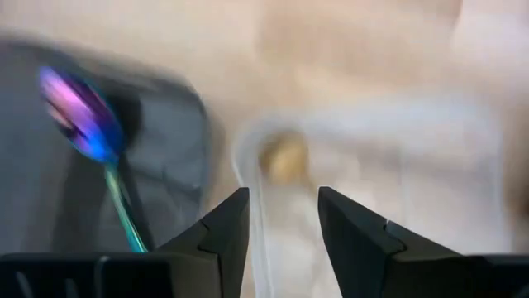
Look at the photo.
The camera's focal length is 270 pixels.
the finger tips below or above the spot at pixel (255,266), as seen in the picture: above
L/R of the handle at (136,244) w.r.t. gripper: left
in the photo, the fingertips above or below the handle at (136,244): above
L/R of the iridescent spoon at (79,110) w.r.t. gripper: left
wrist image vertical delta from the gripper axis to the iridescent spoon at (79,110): up 1.8 centimeters
